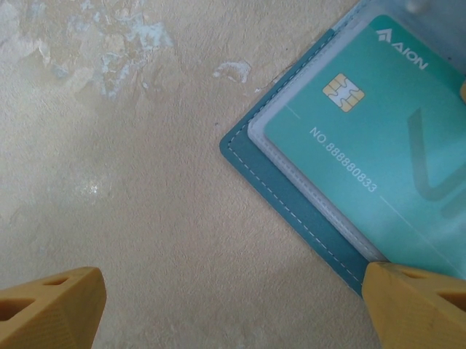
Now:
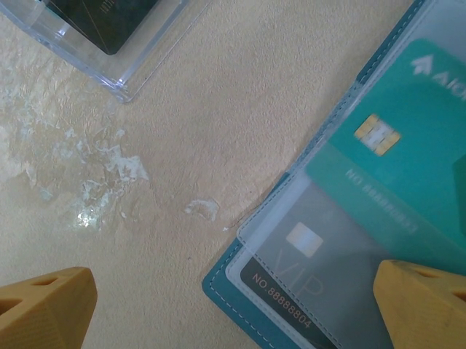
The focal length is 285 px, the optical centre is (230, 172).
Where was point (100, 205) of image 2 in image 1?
[120, 77]
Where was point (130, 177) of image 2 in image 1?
[153, 46]
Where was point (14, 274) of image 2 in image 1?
[29, 155]
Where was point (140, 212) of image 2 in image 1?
[164, 81]
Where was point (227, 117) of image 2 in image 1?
out of view
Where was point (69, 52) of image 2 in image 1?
out of view
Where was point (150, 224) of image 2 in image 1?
[174, 92]
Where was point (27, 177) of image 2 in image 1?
[40, 56]
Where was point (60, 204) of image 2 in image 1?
[76, 81]
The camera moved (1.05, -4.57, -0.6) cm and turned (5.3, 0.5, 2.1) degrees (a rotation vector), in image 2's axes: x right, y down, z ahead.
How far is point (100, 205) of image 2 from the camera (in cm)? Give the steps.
In image 1: (120, 77)
Lens distortion: small
With the camera's turn undone = (120, 77) rotated by (-5.3, -0.5, -2.1) degrees = (117, 109)
Parallax in y = 109 - 205 = -96 px
Pixels from centre = 109 - 172 = -63 px
Depth = (focal length * move down - pixels from centre * move ahead) / parallax = (285 * (-4.57) - (-63) * (-0.6)) / (-96) = (-1302.45 - 37.8) / (-96) = -1340.25 / (-96) = 14.0 cm
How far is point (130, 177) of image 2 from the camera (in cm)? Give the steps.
In image 1: (153, 46)
Lens distortion: small
With the camera's turn undone = (153, 46) rotated by (-5.3, -0.5, -2.1) degrees = (149, 79)
Parallax in y = 79 - 177 = -98 px
Pixels from centre = 79 - 172 = -93 px
Depth = (focal length * move down - pixels from centre * move ahead) / parallax = (285 * (-4.57) - (-93) * (-0.6)) / (-98) = (-1302.45 - 55.8) / (-98) = -1358.25 / (-98) = 13.9 cm
